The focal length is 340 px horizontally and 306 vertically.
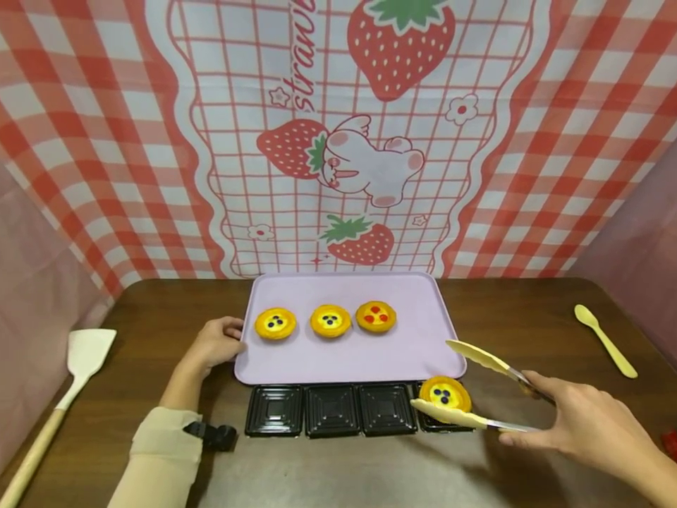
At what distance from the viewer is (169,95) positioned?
427mm

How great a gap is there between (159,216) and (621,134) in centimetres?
75.6

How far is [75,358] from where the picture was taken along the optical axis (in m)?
0.53

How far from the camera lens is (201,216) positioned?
0.58 metres

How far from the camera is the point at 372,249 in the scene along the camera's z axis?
2.209 feet

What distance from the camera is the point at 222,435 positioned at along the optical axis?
0.45 m

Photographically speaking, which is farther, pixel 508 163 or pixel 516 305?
pixel 516 305

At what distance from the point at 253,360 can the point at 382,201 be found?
1.191ft

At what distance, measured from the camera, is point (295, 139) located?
485 mm

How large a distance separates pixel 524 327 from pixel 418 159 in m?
0.40

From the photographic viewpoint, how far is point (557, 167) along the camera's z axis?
22.17 inches

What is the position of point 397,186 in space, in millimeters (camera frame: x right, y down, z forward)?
(95, -122, 553)

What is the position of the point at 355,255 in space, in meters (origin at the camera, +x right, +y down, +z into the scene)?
(0.034, 0.003, 0.686)

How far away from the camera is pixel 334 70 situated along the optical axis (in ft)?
1.35

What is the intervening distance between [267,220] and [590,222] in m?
0.60

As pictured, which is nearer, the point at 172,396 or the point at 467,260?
the point at 172,396

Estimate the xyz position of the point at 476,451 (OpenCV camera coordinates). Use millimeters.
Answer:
(191, 303, 471)

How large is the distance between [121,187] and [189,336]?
303 mm

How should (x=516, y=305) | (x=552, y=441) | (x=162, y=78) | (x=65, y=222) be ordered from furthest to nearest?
(x=516, y=305) > (x=65, y=222) > (x=162, y=78) > (x=552, y=441)

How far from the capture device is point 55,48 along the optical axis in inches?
15.29

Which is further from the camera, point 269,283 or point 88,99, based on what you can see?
point 269,283

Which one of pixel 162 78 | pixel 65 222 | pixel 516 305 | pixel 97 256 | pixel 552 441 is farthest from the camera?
pixel 516 305

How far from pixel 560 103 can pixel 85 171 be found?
70.9cm
